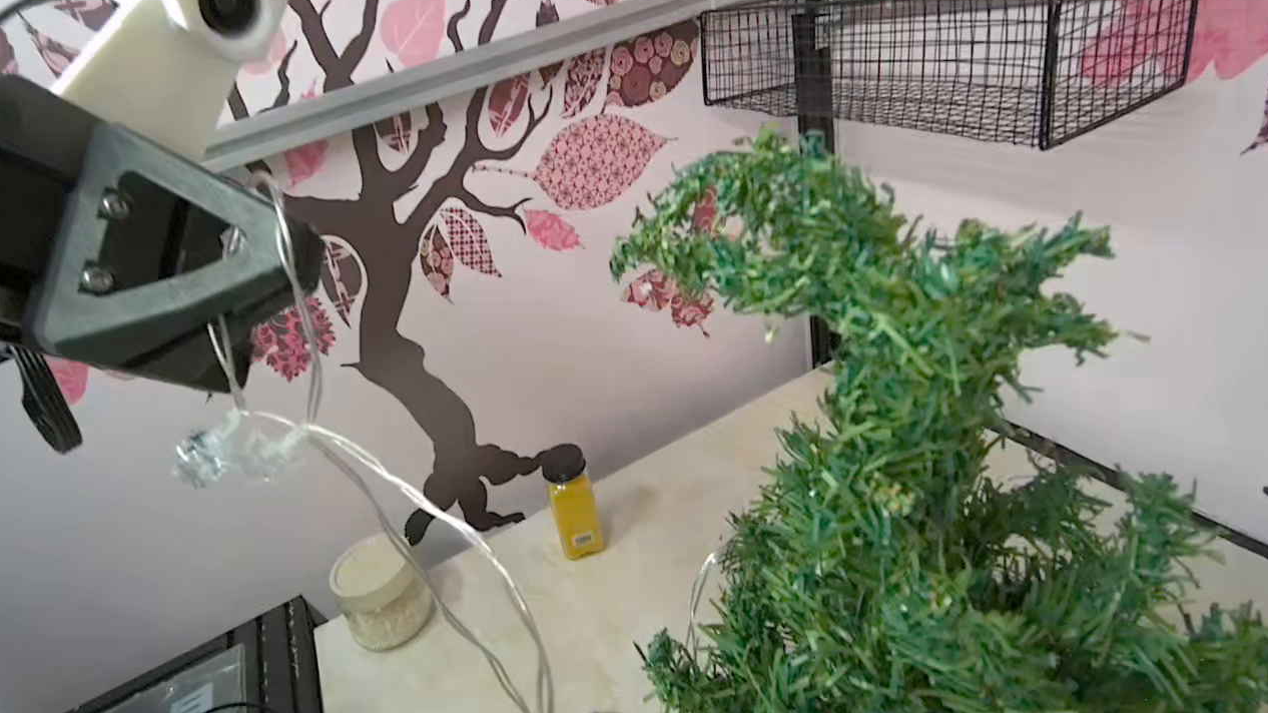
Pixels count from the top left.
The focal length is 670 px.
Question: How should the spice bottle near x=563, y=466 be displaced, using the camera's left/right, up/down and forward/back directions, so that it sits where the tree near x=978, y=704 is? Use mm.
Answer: 132 mm to the right, 7 mm down and 469 mm back

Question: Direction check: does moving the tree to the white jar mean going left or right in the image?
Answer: left

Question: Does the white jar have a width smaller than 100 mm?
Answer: yes

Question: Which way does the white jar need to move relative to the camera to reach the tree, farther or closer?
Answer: closer

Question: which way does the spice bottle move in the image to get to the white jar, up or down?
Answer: down

